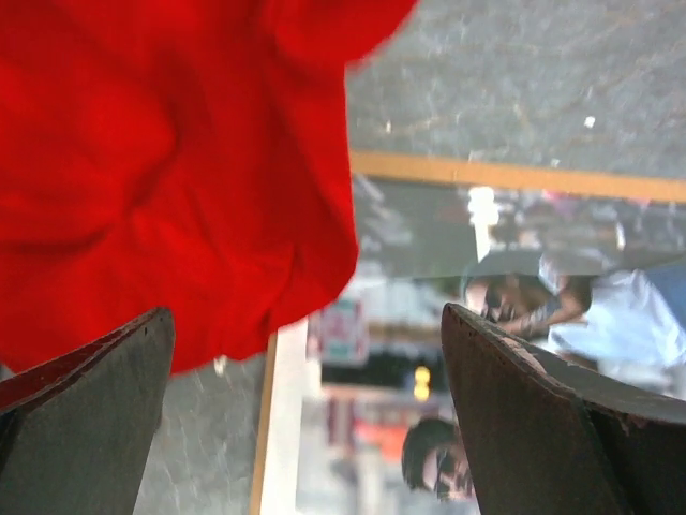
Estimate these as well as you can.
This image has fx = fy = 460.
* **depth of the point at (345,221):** 19 cm.
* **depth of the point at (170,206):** 26 cm.
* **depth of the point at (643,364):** 28 cm.
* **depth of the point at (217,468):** 23 cm.
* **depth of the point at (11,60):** 21 cm.
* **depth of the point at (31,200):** 22 cm.
